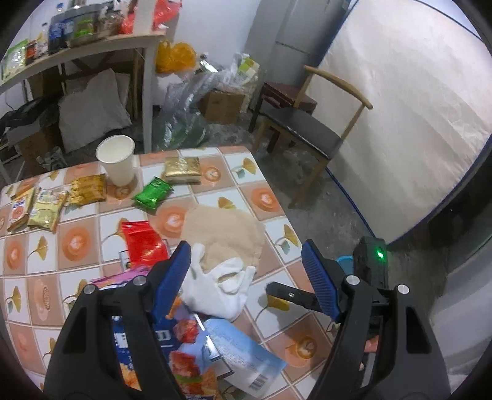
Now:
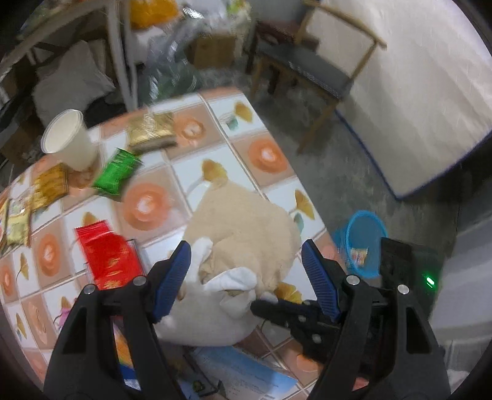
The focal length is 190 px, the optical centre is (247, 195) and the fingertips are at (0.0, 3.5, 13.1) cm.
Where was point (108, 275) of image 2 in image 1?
[143, 261]
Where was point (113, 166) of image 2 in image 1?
[151, 187]
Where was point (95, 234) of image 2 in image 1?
[139, 229]
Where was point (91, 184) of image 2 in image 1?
[131, 197]
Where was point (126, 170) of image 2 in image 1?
[161, 193]
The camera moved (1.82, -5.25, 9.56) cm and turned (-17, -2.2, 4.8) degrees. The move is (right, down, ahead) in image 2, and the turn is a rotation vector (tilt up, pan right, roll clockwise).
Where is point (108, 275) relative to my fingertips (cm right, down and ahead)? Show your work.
In image 1: (143, 261)
Lens distortion: too large to triangulate
Estimated depth ≈ 14.8 cm
Right of the camera ≈ -14.8 cm
Down from the camera ≈ 8.5 cm
Offset = (right, down, depth) − fingertips = (-14.8, 8.5, 14.8) − (0.0, 3.5, 13.1) = (-14.8, 5.0, 1.7) cm
Between the fingers? no
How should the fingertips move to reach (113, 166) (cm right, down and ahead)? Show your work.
In image 1: (151, 187)
Lens distortion: too large to triangulate
Estimated depth ≈ 21.2 cm
Right of the camera ≈ -18.6 cm
Down from the camera ≈ -4.1 cm
Offset = (right, down, depth) − fingertips = (-18.6, -4.1, 21.2) − (0.0, 3.5, 13.1) = (-18.6, -7.6, 8.1) cm
Between the fingers? no
